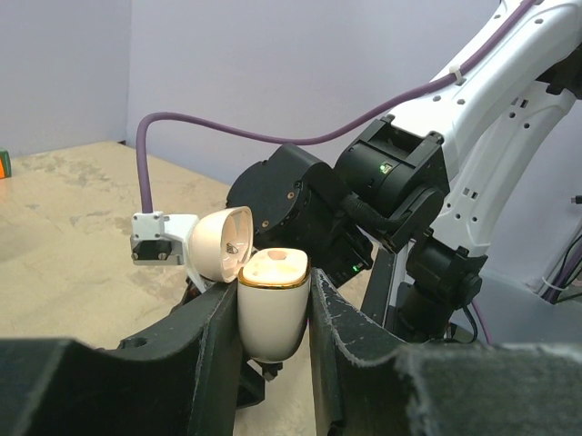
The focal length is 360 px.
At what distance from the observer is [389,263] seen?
2.229ft

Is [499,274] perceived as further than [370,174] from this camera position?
Yes

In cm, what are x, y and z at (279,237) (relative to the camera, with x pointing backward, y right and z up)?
(-20.7, -1.0, -1.0)

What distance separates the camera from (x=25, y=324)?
0.358 metres

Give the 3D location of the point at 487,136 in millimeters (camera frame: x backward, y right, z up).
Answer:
(-386, 209, 92)

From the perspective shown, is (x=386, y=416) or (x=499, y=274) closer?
(x=386, y=416)

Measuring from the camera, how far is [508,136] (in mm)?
371

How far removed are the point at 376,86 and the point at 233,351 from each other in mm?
674

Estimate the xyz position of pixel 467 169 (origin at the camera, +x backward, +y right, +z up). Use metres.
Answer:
(-0.403, 0.195, 0.059)

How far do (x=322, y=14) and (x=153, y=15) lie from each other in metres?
0.394

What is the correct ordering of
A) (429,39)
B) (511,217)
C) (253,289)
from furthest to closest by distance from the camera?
(511,217) → (429,39) → (253,289)

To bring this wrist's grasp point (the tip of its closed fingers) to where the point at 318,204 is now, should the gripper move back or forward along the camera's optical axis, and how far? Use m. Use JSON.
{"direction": "forward", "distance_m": 0.073}

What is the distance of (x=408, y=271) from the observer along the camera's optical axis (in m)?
0.464

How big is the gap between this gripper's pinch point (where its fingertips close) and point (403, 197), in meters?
0.136

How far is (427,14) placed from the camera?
61.3 centimetres

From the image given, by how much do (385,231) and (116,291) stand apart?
1.140 ft

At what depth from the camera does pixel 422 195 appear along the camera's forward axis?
0.819 feet

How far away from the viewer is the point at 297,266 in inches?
4.71

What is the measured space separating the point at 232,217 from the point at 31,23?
75.3 cm

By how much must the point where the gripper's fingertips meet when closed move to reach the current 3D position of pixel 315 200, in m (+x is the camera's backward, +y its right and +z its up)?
(-0.068, 0.019, 0.037)

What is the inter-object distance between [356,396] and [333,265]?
0.213 m

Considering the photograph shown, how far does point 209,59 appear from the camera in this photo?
77.6 cm

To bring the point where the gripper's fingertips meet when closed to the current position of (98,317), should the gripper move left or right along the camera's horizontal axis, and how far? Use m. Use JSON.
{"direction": "left", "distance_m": 0.212}

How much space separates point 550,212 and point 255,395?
0.653 metres

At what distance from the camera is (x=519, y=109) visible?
0.359m

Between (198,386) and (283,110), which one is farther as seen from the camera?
(283,110)

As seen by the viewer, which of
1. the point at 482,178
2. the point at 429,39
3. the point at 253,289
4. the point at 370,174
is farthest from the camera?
the point at 429,39
